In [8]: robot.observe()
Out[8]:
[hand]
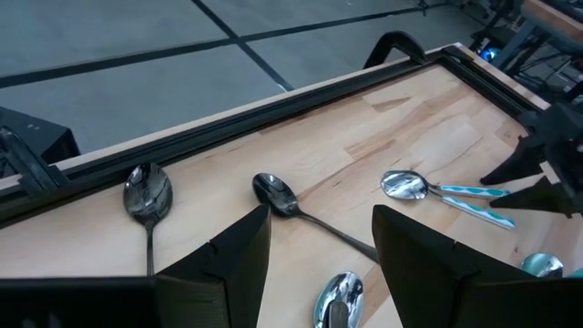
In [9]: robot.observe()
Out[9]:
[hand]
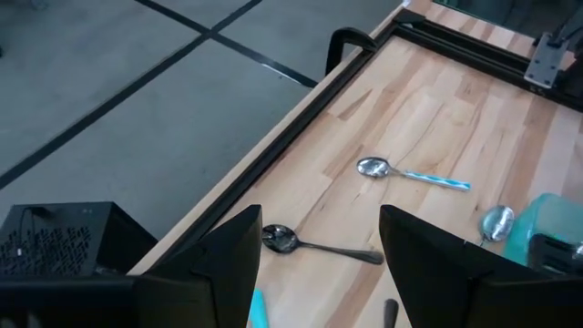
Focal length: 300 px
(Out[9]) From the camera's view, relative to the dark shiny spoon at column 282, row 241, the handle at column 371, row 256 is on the right.
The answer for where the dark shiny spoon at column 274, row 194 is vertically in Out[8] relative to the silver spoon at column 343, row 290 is up.
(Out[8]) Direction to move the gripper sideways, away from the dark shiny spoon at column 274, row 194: right.
